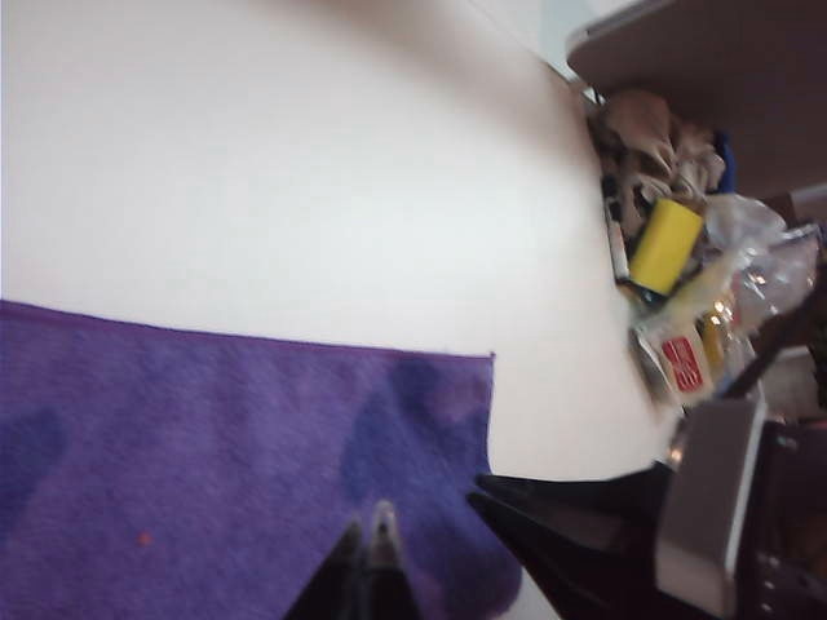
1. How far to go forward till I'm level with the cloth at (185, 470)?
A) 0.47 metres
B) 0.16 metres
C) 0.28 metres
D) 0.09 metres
D
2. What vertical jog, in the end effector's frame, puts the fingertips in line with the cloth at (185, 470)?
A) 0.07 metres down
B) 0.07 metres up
A
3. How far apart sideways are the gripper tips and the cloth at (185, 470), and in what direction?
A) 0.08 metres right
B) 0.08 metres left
B
